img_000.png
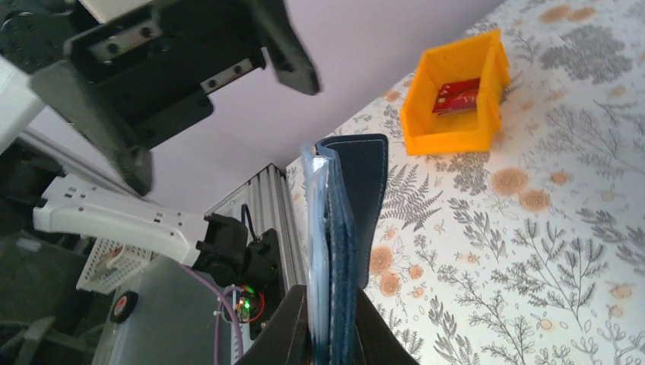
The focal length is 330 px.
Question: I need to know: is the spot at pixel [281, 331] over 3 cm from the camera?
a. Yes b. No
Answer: a.

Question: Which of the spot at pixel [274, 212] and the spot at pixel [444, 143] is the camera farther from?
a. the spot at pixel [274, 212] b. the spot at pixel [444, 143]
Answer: a.

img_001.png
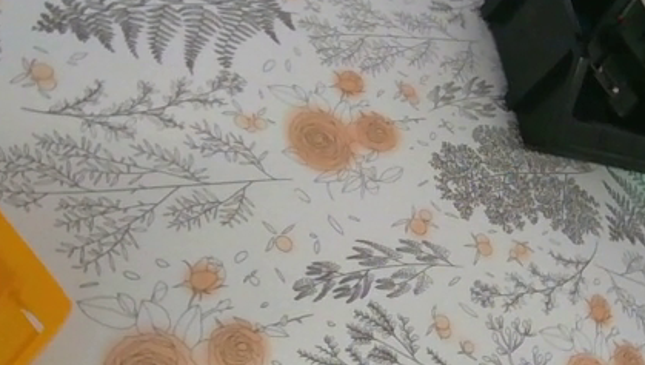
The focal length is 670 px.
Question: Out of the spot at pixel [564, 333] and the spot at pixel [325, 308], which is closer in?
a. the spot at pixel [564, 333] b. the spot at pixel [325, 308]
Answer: b.

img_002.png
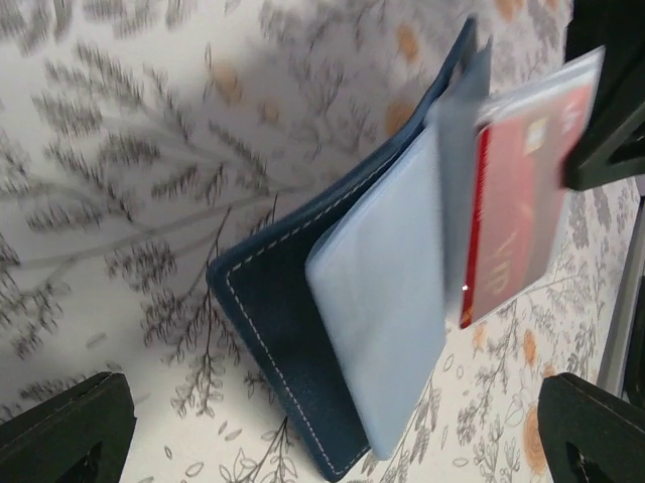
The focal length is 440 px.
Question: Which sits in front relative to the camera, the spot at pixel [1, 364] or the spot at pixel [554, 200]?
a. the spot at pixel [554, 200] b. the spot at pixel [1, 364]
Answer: b.

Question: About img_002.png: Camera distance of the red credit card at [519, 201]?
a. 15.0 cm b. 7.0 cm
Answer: a.

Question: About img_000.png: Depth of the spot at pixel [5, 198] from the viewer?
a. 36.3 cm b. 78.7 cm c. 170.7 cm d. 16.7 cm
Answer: a.

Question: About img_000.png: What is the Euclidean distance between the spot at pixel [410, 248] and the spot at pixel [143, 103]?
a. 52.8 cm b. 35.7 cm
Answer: b.

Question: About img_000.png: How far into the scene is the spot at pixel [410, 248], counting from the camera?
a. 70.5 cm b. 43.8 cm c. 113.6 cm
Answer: b.

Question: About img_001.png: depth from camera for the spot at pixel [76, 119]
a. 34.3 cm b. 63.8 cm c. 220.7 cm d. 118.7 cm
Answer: a.

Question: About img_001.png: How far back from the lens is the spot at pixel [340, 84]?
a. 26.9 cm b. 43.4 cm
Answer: b.

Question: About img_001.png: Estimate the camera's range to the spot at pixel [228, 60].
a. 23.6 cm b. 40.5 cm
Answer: b.

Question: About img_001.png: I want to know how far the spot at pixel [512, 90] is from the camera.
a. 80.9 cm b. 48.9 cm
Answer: b.

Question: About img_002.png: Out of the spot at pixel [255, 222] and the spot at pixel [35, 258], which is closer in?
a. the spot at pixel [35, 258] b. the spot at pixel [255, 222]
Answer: a.

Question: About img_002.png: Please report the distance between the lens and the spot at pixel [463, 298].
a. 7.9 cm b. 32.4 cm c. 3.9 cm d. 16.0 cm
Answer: d.

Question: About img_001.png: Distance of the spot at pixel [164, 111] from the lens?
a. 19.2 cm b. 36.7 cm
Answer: b.

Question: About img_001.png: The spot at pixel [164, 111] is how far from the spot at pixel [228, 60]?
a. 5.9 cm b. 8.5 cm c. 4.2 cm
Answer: a.

